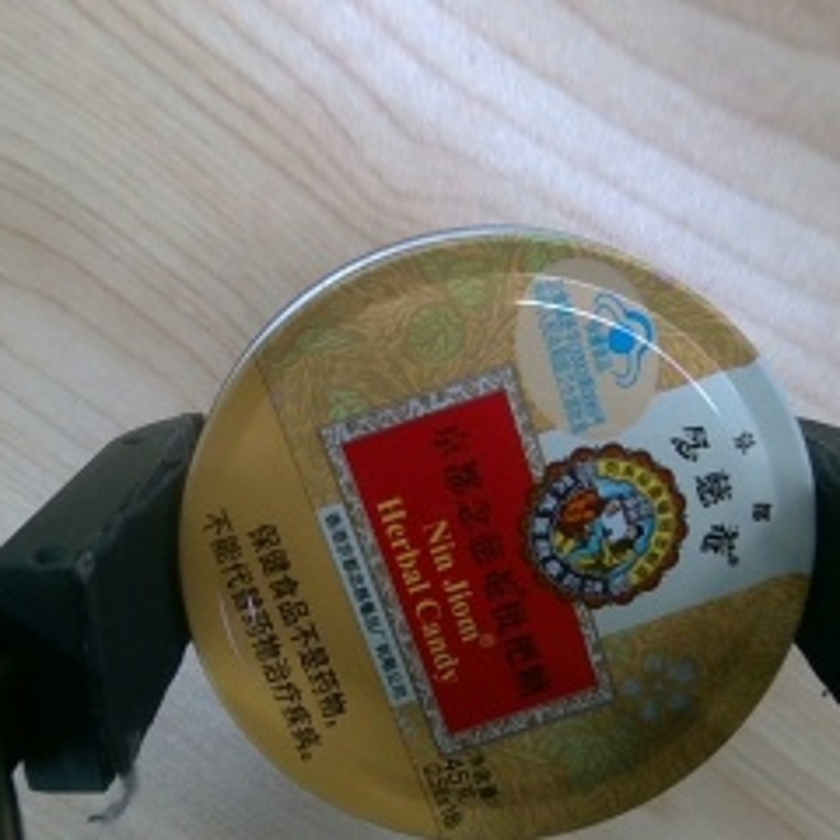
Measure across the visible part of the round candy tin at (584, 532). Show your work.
Real size ≈ 6.7 cm
Edges: (183, 532), (810, 532)
Apparent size = 810 - 183 = 627 px
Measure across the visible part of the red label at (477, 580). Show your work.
Real size ≈ 3.4 cm
Edges: (423, 418), (521, 711)
Apparent size = √((521 - 423)² + (711 - 418)²) = 309 px
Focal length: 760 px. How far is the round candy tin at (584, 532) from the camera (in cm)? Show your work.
Depth = focal length × real size / apparent size = 760 × 6.7 / 627 = 8.1 cm
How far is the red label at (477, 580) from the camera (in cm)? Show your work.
Depth = focal length × real size / apparent size = 760 × 3.4 / 309 = 8.4 cm
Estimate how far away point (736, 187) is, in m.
0.123
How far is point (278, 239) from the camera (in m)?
0.123
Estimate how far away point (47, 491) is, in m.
0.129
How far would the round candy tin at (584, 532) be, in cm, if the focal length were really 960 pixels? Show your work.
Depth = focal length × real size / apparent size = 960 × 6.7 / 627 = 10.3 cm
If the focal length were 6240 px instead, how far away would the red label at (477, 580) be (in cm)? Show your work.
Depth = focal length × real size / apparent size = 6240 × 3.4 / 309 = 68.7 cm
